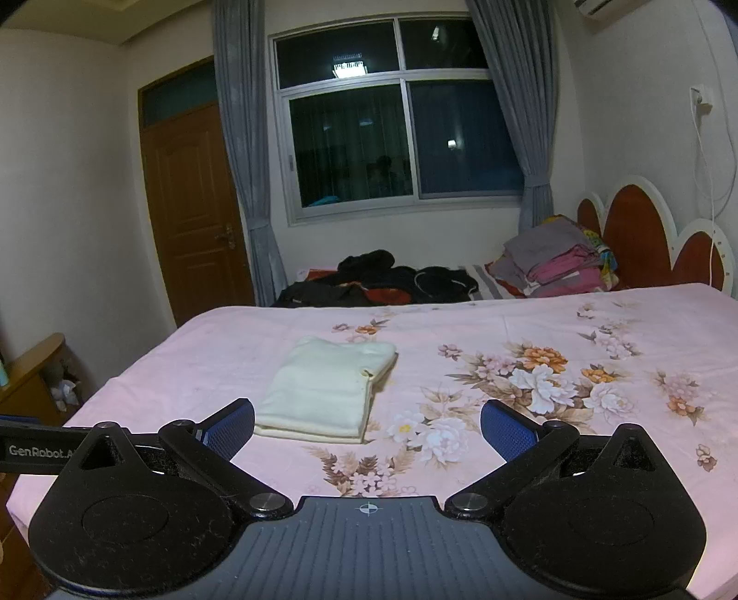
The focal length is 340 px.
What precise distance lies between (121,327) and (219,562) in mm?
2785

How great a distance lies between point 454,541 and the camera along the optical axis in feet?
0.155

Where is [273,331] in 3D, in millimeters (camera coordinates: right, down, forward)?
(-234, 32, 826)

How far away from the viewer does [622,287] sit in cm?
144.1

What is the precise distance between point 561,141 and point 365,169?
1.399m

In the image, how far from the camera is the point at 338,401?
0.532 m

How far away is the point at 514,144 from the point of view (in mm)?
1901

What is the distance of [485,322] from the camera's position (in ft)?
2.526

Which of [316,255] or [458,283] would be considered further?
[316,255]

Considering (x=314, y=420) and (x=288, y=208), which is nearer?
(x=314, y=420)

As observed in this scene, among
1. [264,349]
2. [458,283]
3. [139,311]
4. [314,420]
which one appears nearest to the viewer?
[314,420]

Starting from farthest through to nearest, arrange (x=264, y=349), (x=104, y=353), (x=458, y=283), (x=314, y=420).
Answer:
(x=104, y=353), (x=458, y=283), (x=264, y=349), (x=314, y=420)

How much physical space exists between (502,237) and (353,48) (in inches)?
66.03

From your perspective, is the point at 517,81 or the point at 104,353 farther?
the point at 104,353

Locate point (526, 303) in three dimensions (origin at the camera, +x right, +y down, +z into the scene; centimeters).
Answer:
(42.0, -4.2, 84.5)

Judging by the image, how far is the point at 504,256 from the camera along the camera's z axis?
2055 millimetres

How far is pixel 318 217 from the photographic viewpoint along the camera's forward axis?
7.381 feet

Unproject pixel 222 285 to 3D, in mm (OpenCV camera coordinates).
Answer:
(-1095, -245, 2407)

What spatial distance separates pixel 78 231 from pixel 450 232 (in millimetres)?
2574

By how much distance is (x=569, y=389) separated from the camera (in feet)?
1.624

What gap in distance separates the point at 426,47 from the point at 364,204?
1.234 m

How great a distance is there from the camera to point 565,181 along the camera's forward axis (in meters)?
1.955

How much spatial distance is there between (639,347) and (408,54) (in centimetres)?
224.1
